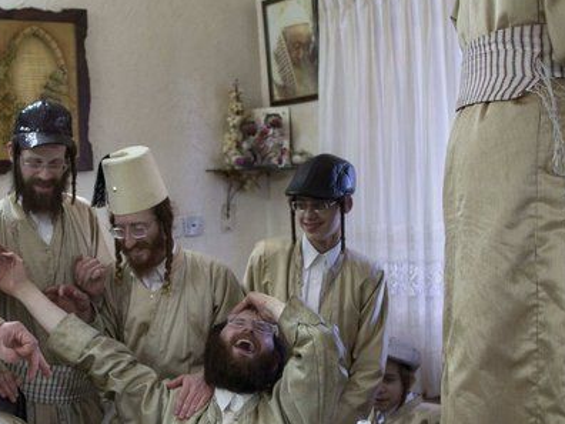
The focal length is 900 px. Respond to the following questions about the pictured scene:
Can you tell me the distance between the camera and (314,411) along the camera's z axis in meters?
2.70

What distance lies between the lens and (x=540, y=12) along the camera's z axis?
194 cm

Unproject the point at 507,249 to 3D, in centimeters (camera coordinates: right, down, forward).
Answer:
(46, 8, 191)

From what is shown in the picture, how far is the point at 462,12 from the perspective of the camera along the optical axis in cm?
214

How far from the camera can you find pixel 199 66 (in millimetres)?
5325

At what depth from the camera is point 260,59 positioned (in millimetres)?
5585

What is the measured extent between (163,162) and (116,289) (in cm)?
181

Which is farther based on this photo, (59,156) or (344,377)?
(59,156)

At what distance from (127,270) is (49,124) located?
64 cm

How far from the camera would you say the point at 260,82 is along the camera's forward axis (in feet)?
18.3

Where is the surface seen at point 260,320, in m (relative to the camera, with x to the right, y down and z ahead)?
(-0.07, 0.35, 2.90)

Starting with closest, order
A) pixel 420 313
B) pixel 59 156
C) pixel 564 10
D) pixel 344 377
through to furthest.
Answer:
pixel 564 10 → pixel 344 377 → pixel 59 156 → pixel 420 313

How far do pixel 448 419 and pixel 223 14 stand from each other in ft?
12.8

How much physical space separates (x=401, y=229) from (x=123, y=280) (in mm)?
1684

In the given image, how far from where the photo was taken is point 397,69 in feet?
15.2

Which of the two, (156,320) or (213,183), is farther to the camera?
(213,183)

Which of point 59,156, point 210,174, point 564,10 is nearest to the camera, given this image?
point 564,10

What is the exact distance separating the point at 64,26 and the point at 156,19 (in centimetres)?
61

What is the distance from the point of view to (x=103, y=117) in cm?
493

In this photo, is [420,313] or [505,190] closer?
[505,190]

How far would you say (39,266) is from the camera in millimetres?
3471

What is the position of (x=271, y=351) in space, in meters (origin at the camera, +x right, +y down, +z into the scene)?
(-0.04, 0.44, 2.81)

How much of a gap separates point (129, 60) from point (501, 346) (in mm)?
3572
